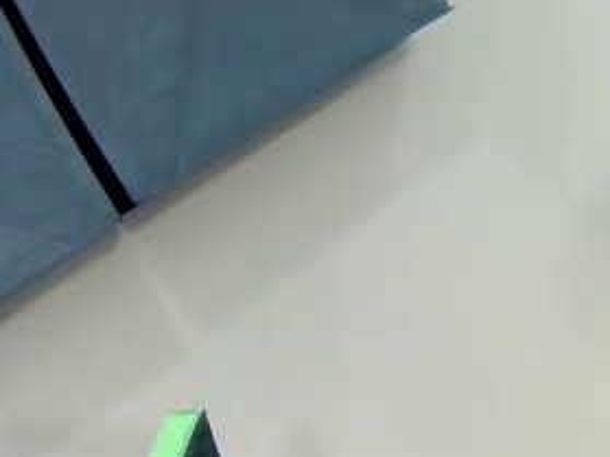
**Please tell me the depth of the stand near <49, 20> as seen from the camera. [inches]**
15 inches.

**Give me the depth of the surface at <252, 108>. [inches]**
16 inches.

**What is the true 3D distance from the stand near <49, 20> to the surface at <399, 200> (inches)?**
9 inches.

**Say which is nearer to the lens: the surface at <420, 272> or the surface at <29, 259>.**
The surface at <29, 259>.

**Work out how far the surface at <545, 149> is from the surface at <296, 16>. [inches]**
8 inches.

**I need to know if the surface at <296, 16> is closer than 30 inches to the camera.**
Yes.

